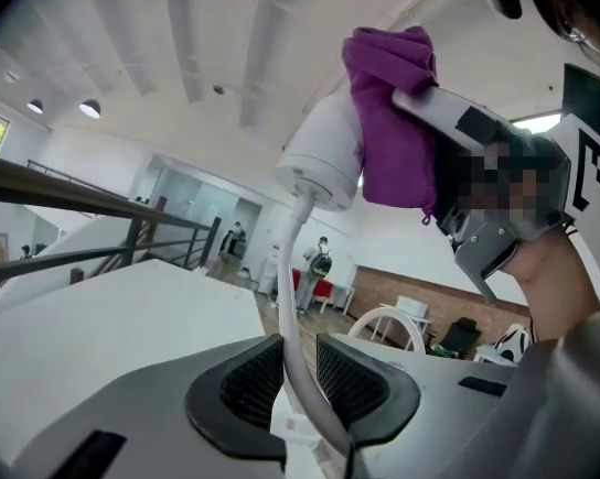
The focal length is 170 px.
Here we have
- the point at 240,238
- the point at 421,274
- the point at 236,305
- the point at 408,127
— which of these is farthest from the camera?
the point at 240,238

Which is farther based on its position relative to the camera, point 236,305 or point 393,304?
point 393,304

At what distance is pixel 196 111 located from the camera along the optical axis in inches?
129.89

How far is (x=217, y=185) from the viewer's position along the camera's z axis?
16.796 ft

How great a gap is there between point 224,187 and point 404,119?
233.96 inches

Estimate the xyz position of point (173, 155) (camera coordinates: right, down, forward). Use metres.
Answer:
(-3.015, -2.073, 3.259)

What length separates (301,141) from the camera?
117mm

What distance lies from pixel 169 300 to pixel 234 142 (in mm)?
4367

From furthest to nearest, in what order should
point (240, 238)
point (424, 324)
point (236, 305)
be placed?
1. point (240, 238)
2. point (424, 324)
3. point (236, 305)

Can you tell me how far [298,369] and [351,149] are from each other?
0.514 ft

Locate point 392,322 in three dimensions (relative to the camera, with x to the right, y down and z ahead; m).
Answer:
(1.953, 1.723, 2.998)

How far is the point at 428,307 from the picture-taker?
8.152ft

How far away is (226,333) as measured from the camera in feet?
1.381

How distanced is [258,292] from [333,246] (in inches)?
93.52

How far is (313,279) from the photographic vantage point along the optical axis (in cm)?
330.0

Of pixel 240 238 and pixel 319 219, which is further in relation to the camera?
pixel 240 238

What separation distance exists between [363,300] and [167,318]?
4.429 metres

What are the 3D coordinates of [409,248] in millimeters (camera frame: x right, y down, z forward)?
(2400, 163, 3264)

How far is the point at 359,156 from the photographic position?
0.389ft

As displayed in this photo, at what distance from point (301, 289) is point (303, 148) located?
337.3 cm

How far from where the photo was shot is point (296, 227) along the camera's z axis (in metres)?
0.135

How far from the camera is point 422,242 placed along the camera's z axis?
3006 mm
